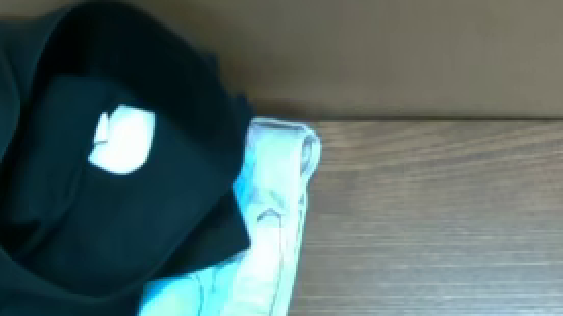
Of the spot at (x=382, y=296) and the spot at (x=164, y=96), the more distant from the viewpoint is the spot at (x=382, y=296).
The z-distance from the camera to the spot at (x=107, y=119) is 31.1 cm.
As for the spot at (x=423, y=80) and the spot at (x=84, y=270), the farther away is the spot at (x=423, y=80).
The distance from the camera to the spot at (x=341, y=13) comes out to 39.6 cm.
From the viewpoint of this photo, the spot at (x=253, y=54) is 45.3 cm away.
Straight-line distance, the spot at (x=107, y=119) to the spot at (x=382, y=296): 25.7 cm.
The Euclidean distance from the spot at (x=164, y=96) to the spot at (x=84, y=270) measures 8.7 cm.
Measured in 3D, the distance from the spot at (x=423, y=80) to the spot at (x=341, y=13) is 10.3 cm.
